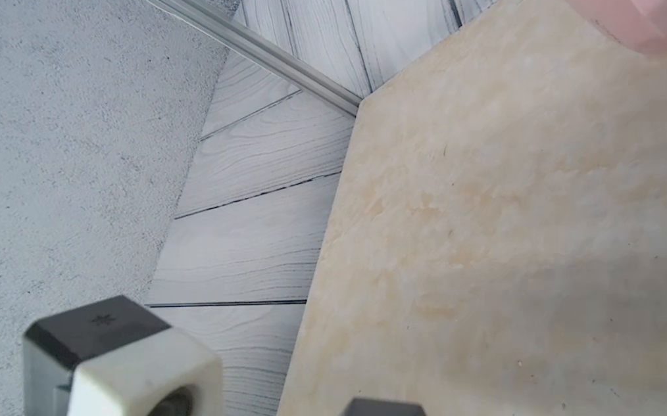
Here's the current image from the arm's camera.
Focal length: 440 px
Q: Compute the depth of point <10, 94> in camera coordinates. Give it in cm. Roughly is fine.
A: 60 cm
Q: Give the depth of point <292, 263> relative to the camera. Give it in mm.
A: 735 mm
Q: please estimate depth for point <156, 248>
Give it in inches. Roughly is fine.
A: 26 in
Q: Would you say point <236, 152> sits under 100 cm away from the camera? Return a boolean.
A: true
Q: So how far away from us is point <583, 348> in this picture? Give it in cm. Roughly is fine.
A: 28 cm
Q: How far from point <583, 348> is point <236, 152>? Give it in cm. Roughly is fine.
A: 57 cm
